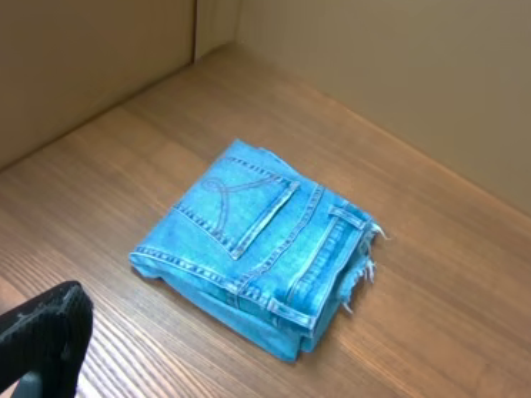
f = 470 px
- Which would need the smaller protective sleeve, the stitched back pocket at pixel column 239, row 196 or the blue cloth at pixel column 257, row 246?
- The stitched back pocket
- If a slot were just wide enough for the blue cloth at pixel column 257, row 246 to pass through, could the stitched back pocket at pixel column 239, row 196 pass through it too?
- Yes
